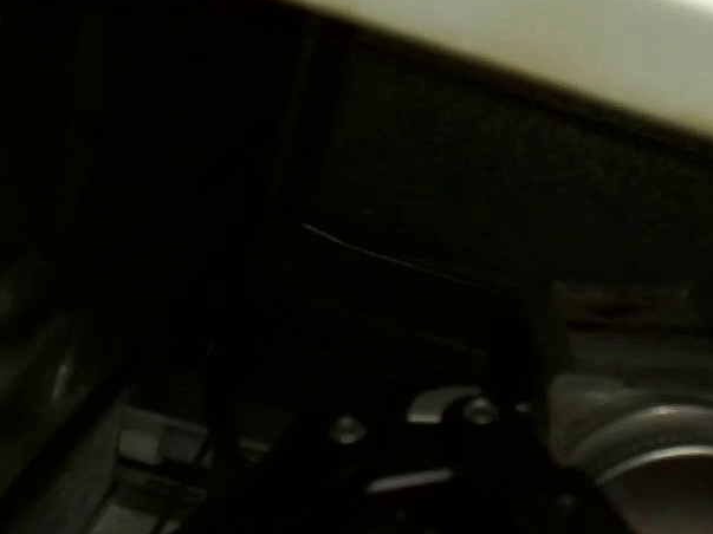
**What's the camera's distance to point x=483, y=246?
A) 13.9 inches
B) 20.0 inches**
A

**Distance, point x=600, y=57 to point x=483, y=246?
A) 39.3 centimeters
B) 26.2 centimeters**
B

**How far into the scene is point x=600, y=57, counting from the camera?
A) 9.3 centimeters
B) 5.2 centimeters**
A

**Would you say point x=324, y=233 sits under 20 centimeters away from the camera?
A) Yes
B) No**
B

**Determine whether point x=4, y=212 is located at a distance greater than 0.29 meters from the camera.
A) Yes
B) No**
B

